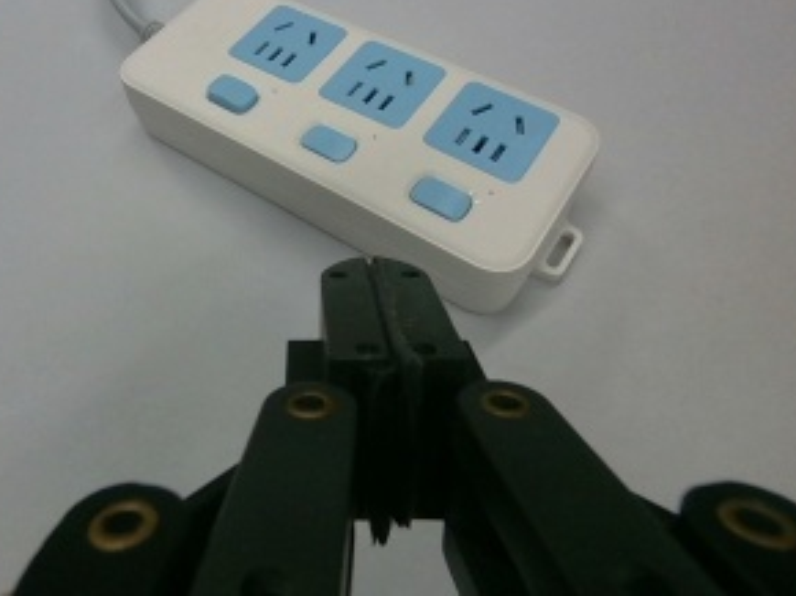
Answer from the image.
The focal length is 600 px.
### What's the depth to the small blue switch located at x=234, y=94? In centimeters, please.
Somewhere near 20.9 centimeters.

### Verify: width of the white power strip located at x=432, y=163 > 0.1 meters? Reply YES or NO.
NO

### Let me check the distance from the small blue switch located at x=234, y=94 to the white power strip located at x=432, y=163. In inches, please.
About 2.9 inches apart.

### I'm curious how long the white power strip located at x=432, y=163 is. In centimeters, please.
Maybe 17.5 centimeters.

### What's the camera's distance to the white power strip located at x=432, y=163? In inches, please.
7.5 inches, roughly.

